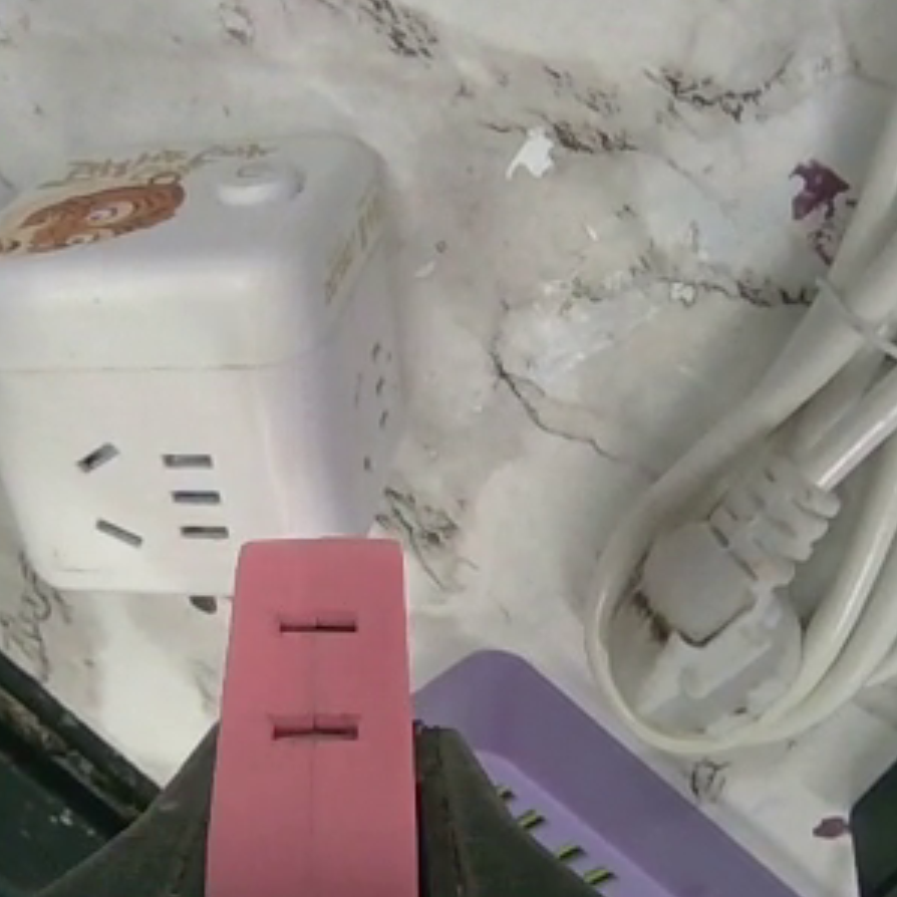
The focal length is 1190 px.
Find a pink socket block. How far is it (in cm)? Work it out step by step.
Location: (314, 793)
Edge pixels: (206, 892), (416, 892)
Size in the image = 416 - 206 = 210 px
True size ≈ 1.6 cm
Distance from the camera = focal length * true size / size in the image = 1190 * 1.6 / 210 = 9.1 cm
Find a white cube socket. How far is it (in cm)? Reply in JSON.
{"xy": [173, 317], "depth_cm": 16.0}
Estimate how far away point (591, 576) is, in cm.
23.2
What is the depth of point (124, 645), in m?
0.281
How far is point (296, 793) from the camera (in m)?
0.095
